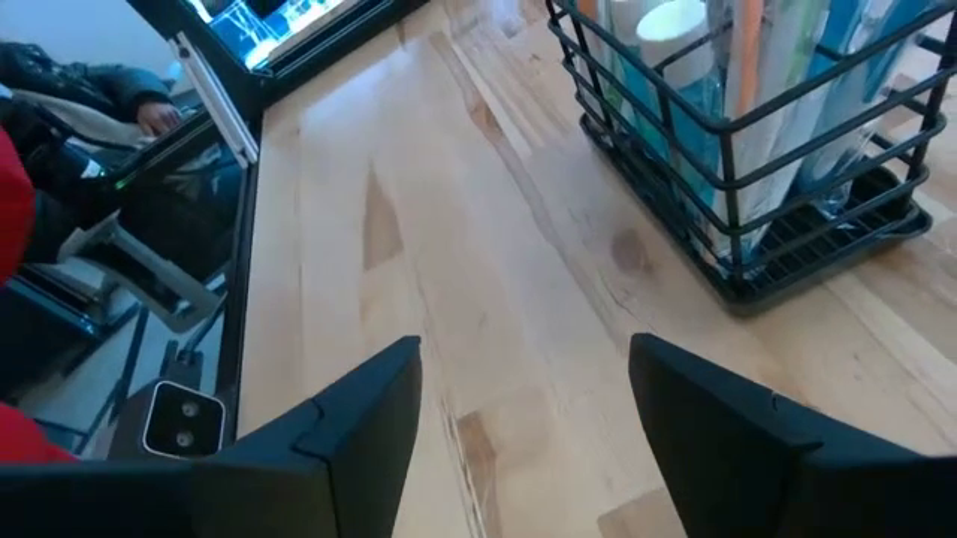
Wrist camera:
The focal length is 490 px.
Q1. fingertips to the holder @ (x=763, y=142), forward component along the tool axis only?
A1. 0.049 meters

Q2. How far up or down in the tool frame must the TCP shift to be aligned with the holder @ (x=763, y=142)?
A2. up 0.041 meters

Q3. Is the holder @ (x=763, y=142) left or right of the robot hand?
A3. right

